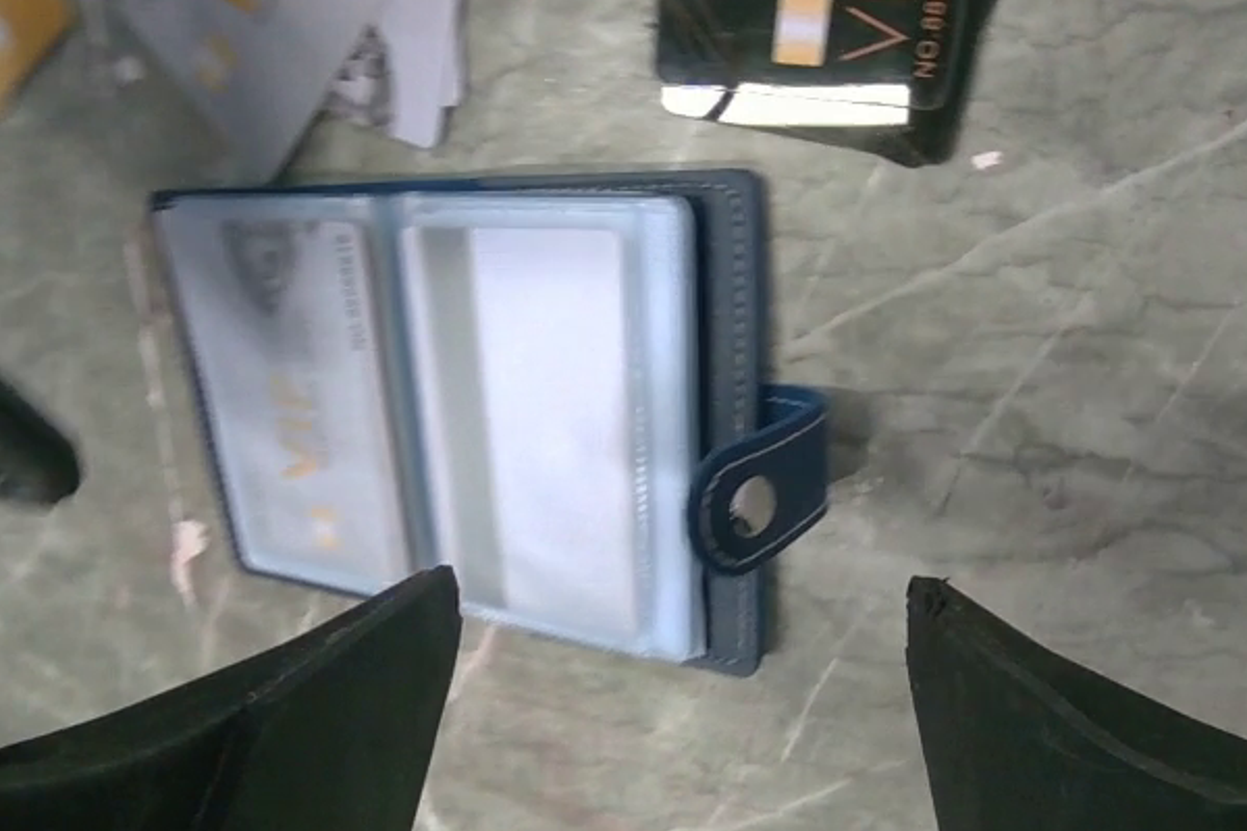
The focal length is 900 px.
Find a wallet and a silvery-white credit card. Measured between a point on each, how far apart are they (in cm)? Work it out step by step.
Wallet: pixel (476, 339), depth ≈ 18.9 cm
Silvery-white credit card: pixel (275, 285), depth ≈ 20.6 cm
Offset across the image ≈ 5.3 cm
Depth offset = 20.6 - 18.9 = 1.7 cm
Distance = sqrt(offset across the image^2 + depth offset^2) = sqrt(5.3^2 + 1.7^2) = 5.6 cm
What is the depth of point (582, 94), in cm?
17.4
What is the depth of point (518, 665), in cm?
23.0
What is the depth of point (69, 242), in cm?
24.3
